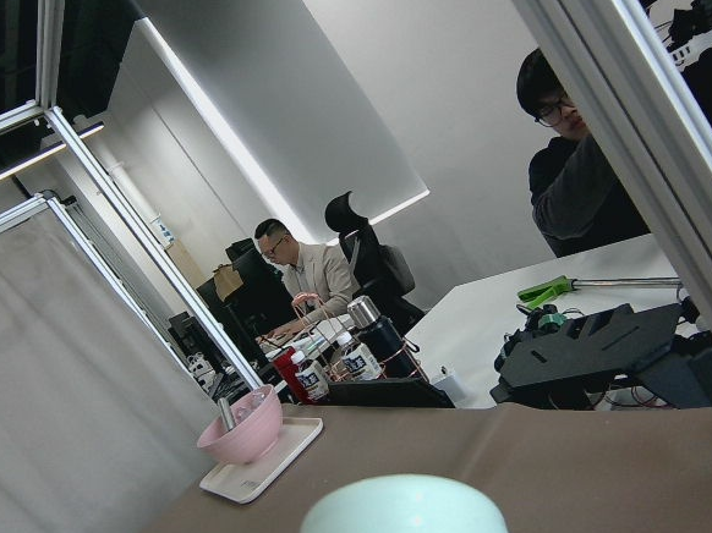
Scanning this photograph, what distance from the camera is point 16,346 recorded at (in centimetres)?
173.7

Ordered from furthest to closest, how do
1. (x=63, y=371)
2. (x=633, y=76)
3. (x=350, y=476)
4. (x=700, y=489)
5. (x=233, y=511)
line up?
(x=63, y=371) → (x=233, y=511) → (x=350, y=476) → (x=700, y=489) → (x=633, y=76)

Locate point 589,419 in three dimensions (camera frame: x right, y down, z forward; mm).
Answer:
(260, 171, 628)

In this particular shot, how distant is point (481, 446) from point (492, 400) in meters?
0.319

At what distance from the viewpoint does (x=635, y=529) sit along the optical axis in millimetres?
464

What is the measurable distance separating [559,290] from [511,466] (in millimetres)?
697

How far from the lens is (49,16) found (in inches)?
39.77

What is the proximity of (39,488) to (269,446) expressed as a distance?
0.944 metres

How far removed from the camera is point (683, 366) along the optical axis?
2.029 ft

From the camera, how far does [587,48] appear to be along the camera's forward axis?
1.282 ft

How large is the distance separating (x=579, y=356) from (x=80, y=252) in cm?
166.4

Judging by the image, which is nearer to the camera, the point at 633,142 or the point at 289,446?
the point at 633,142

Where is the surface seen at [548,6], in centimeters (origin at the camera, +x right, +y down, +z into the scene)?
(13.3, -18.0, 39.2)

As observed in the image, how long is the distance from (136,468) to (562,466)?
1.570 metres

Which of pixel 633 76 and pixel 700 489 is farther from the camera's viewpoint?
pixel 700 489

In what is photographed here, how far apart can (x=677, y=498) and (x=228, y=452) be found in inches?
34.67

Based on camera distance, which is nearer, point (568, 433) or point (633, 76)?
point (633, 76)

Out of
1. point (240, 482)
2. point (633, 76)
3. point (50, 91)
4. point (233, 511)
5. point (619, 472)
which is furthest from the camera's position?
point (50, 91)

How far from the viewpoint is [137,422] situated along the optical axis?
1.823m

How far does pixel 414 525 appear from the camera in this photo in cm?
12.3

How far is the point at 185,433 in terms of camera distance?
1.877 metres

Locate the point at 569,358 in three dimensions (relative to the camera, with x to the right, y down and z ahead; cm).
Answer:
(27.7, 12.0, 73.1)

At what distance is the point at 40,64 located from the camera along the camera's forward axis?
1149 millimetres
